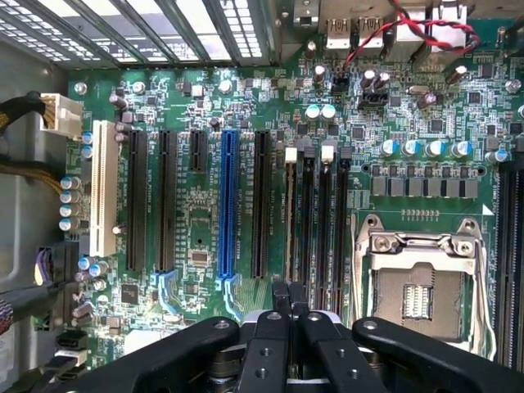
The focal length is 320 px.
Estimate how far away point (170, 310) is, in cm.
19.3
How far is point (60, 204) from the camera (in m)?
0.218
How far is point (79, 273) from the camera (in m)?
0.205
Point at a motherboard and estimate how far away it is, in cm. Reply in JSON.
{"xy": [217, 183], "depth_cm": 20.7}
